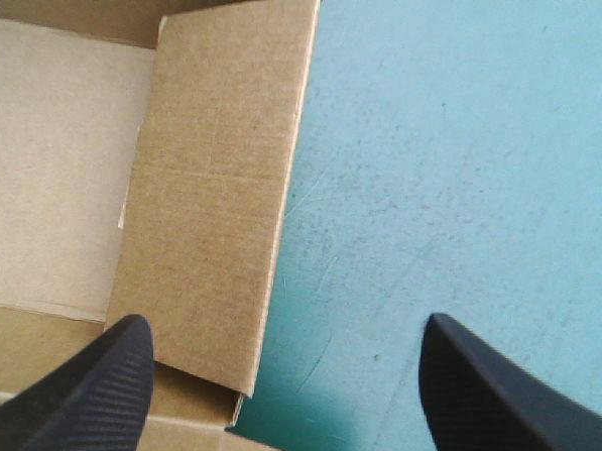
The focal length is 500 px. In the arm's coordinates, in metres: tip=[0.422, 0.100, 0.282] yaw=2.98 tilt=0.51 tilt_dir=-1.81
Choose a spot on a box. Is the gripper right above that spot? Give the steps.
Box: pixel (79, 239)
Going straight down, the gripper lands at: (263, 312)
Offset right in the image ≈ -0.117 m
Offset up in the image ≈ 0.043 m
Image right, in the arm's axes = (cos(yaw), sin(yaw)) = (cos(2.98), sin(2.98)) = (-0.987, 0.161)
Image up, in the arm's axes = (-sin(yaw), cos(yaw)) = (-0.161, -0.987)
Move = offset right × image right + offset up × image up = -0.117 × (-0.987, 0.161) + 0.043 × (-0.161, -0.987) = (0.109, -0.061) m
Target = tip + move = (0.422, 0.100) + (0.109, -0.061) = (0.531, 0.039) m
Distance to move = √(0.109² + (-0.061)²) = 0.125 m
Lined up (within 0.02 m)? 0.125 ≥ 0.02, so no
